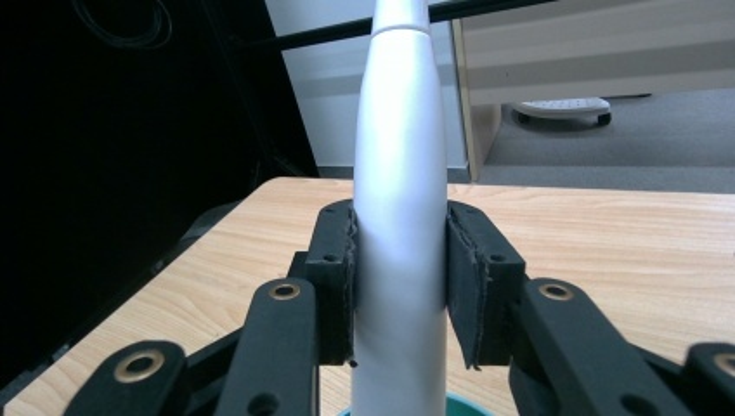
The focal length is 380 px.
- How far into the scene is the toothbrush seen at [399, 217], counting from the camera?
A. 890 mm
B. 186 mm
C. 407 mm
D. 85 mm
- D. 85 mm
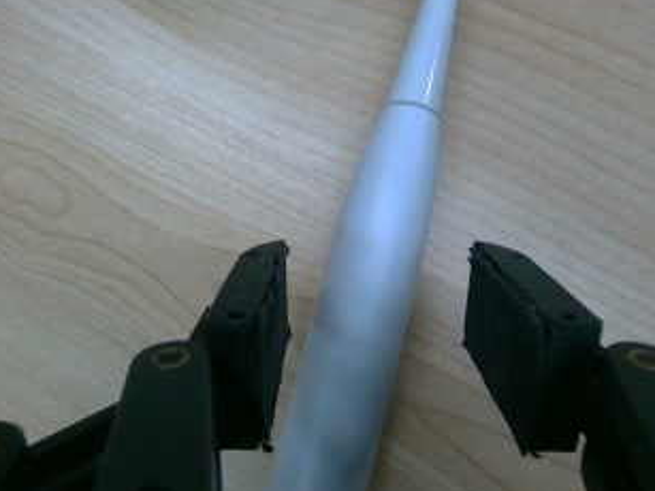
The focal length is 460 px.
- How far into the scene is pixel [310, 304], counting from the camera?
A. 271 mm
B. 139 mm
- B. 139 mm
